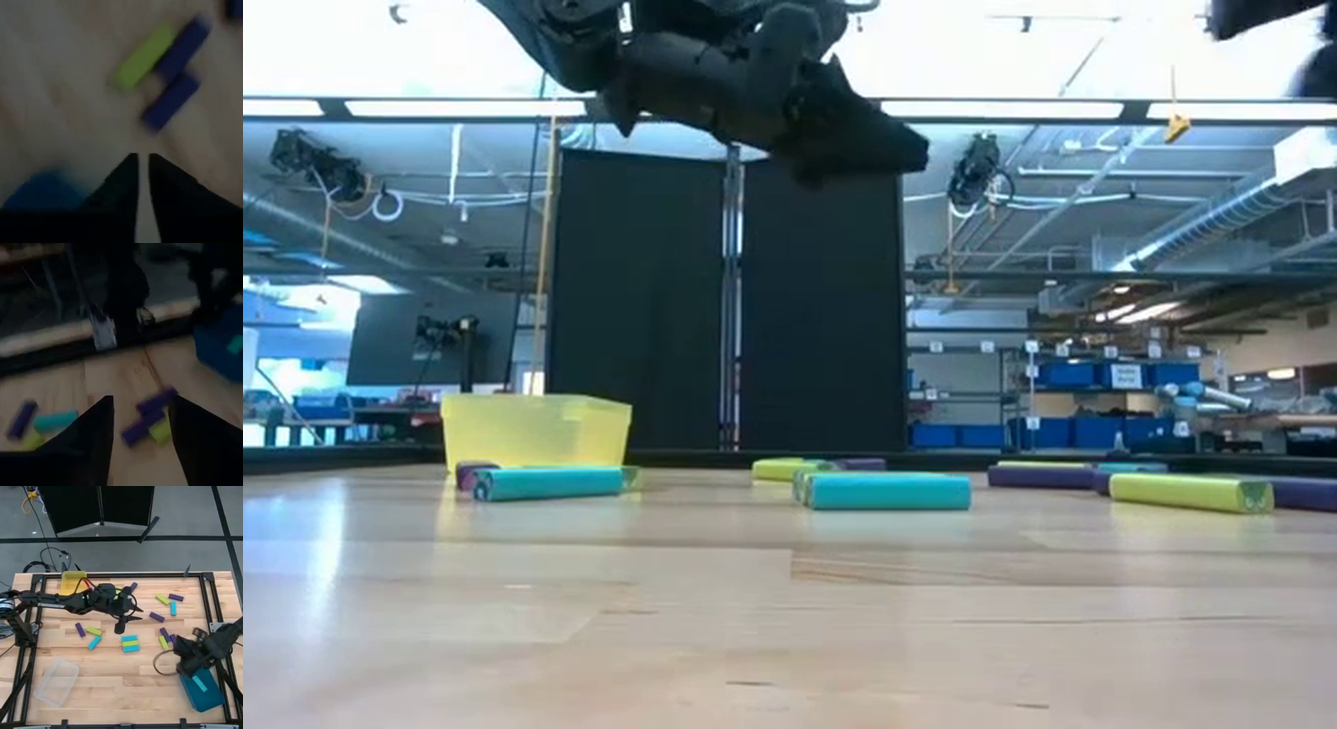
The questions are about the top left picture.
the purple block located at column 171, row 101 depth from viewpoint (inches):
8.9
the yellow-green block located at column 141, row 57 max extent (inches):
3.1
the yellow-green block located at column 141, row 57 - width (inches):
0.9
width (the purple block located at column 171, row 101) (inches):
0.9
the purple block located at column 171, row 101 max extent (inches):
2.9
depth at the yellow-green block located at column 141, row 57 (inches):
8.6
